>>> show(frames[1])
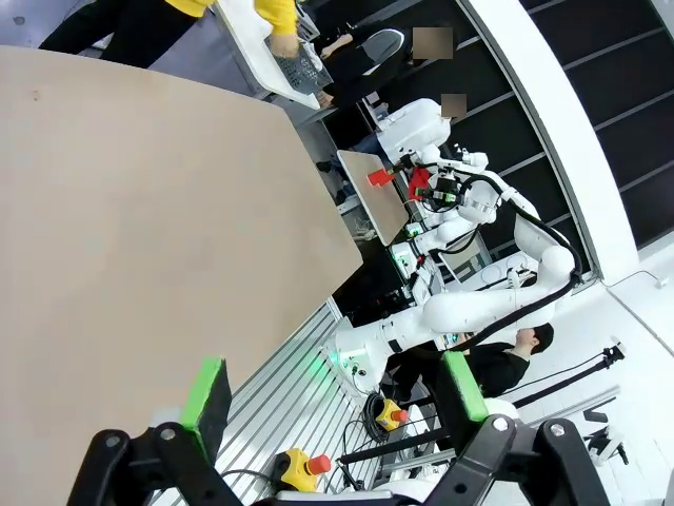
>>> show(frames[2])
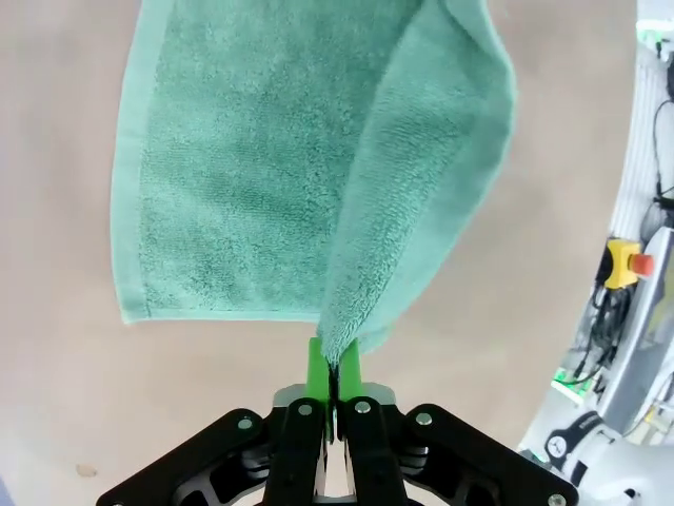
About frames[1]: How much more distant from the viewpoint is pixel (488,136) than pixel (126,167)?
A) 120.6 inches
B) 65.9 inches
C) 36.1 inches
A
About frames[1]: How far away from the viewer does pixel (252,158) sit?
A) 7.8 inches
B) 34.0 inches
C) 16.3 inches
B
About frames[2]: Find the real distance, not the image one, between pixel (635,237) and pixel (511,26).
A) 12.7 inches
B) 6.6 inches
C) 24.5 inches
C
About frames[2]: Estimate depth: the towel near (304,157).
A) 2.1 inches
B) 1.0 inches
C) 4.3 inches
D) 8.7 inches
D
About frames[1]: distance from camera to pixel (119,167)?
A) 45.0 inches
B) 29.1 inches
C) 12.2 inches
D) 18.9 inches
D
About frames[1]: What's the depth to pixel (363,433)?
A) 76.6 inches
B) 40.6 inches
B
